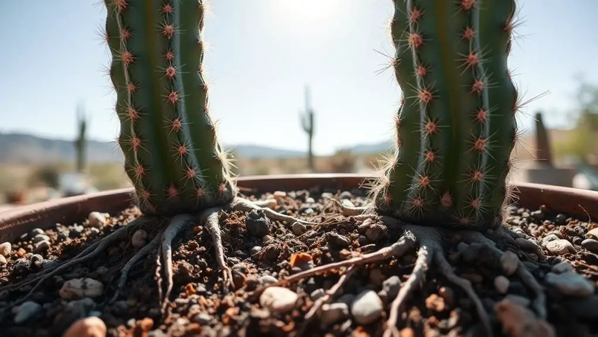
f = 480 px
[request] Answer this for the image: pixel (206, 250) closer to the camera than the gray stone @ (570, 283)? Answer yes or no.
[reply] No
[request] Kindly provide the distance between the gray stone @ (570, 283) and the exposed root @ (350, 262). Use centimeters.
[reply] 11.6 centimeters
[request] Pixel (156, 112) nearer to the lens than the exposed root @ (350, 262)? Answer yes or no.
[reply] No
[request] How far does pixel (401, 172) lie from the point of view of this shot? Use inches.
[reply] 13.8 inches
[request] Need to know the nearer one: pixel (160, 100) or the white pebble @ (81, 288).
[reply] The white pebble @ (81, 288)
